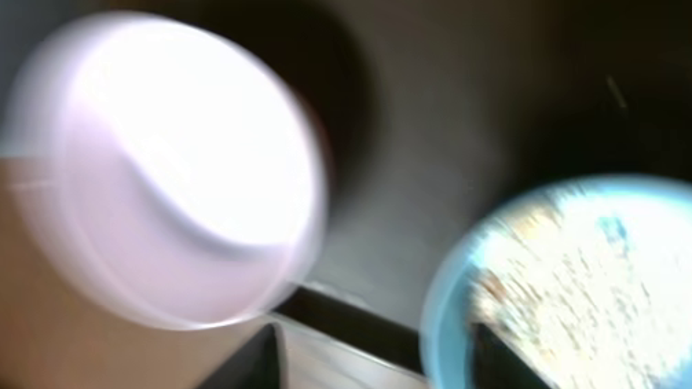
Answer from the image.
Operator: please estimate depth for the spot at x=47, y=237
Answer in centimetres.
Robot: roughly 28.1 cm
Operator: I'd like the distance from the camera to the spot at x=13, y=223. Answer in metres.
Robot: roughly 0.286 m
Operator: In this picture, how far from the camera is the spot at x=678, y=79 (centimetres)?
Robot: roughly 16.9 cm
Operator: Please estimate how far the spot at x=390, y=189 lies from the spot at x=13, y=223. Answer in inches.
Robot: roughly 9.5 in
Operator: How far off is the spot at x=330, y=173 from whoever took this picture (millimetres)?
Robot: roughly 218 mm
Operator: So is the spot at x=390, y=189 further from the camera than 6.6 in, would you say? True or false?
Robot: true
